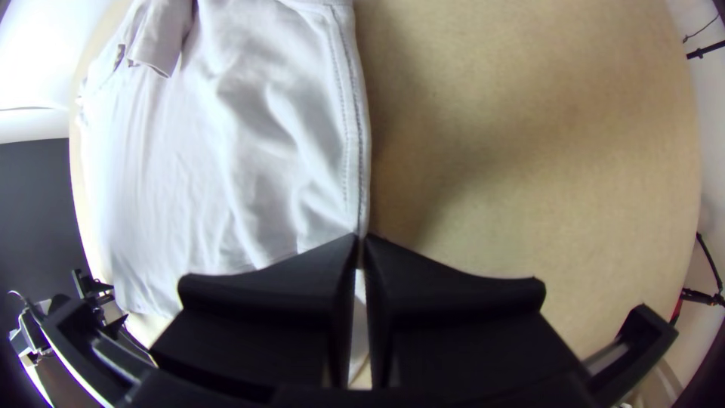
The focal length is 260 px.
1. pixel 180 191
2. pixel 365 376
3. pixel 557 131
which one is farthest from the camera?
pixel 180 191

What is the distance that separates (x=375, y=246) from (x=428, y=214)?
61 mm

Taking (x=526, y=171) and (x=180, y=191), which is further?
(x=180, y=191)

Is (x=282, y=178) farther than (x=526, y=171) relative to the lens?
Yes

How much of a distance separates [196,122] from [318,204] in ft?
0.421

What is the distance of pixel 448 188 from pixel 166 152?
23.7 cm

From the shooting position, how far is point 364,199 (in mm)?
120

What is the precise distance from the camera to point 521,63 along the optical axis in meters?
0.112

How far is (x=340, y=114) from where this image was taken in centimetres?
13.0

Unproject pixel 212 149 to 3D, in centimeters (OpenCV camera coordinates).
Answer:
(-11.1, -1.7, 17.1)

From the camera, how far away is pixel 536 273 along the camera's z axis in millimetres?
120

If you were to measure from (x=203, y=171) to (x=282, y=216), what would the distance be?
8.6 cm

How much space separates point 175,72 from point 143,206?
15.7 cm

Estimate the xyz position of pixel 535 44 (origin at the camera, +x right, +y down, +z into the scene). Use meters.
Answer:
(0.098, -0.072, 0.108)

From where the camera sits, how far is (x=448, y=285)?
0.151 ft

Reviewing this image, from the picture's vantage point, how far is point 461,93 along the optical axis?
124 mm

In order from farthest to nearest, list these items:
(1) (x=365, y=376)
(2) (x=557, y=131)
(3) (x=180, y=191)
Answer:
(3) (x=180, y=191), (1) (x=365, y=376), (2) (x=557, y=131)

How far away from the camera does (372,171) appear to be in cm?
14.2

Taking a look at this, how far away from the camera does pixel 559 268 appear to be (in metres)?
0.115

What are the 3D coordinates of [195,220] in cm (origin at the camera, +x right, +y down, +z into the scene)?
(-14.0, 4.1, 18.6)

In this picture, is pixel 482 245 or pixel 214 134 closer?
pixel 482 245

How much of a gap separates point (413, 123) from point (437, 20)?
0.202 feet

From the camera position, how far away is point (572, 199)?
0.111 meters
